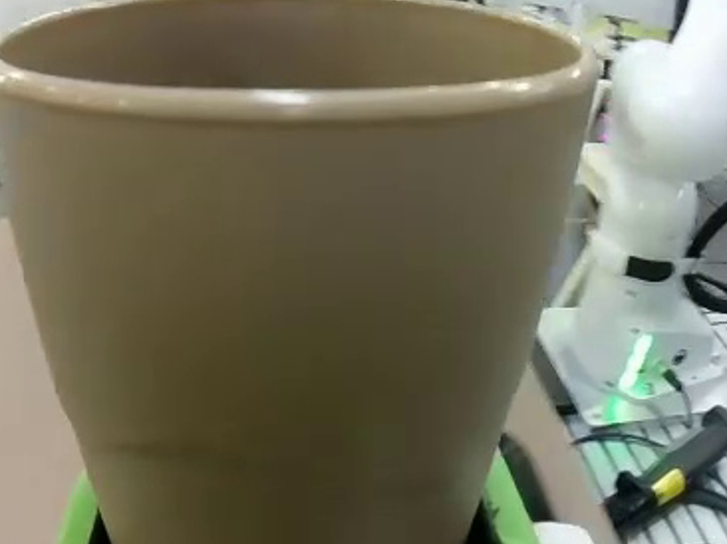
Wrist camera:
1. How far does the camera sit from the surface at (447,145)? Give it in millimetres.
Close to 63 millimeters.
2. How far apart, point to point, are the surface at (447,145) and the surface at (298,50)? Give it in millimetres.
Just about 63 millimeters.
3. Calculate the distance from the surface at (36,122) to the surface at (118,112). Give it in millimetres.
approx 11 millimeters
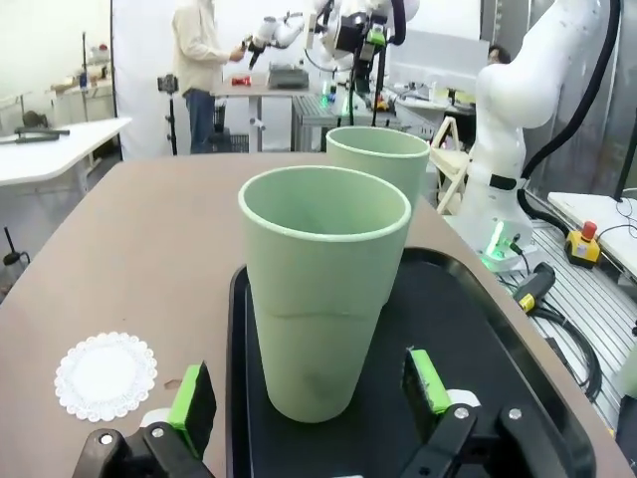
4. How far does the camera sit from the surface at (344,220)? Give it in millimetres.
Close to 227 millimeters.
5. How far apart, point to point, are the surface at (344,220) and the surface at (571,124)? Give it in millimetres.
Just about 589 millimeters.
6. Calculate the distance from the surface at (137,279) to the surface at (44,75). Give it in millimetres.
approx 4826 millimeters
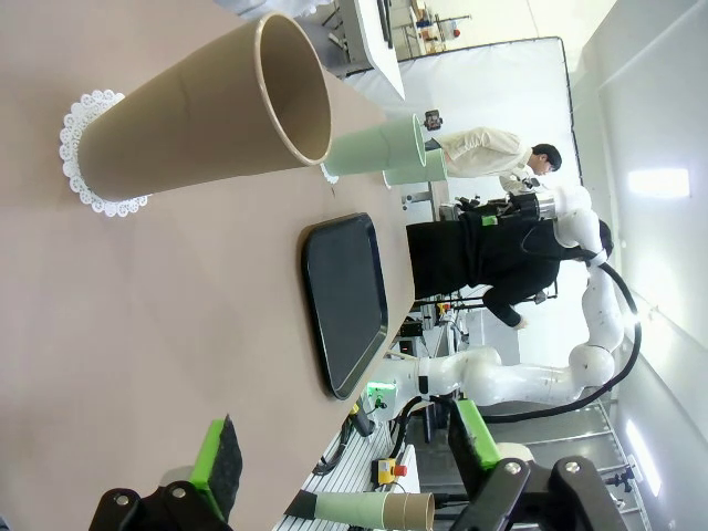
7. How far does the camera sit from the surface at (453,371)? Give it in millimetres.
Close to 1079 millimeters.
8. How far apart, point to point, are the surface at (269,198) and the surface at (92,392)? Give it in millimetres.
Just about 308 millimeters.
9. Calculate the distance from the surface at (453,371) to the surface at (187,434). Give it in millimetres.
approx 905 millimeters
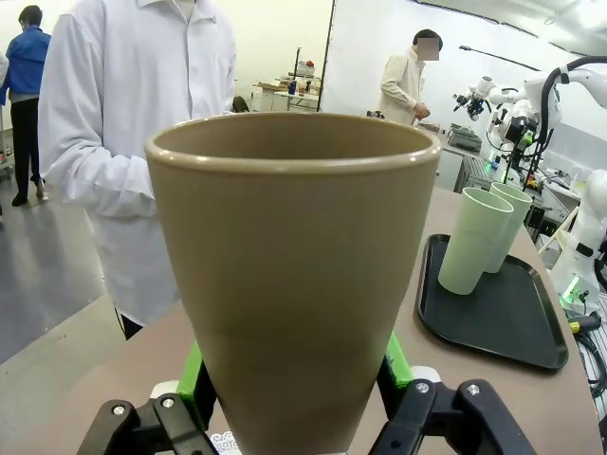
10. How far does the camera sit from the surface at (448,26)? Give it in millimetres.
Close to 2748 millimeters.
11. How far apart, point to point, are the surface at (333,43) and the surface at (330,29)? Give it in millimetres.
Just about 159 millimeters.
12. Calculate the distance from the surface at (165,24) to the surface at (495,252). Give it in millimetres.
approx 726 millimeters
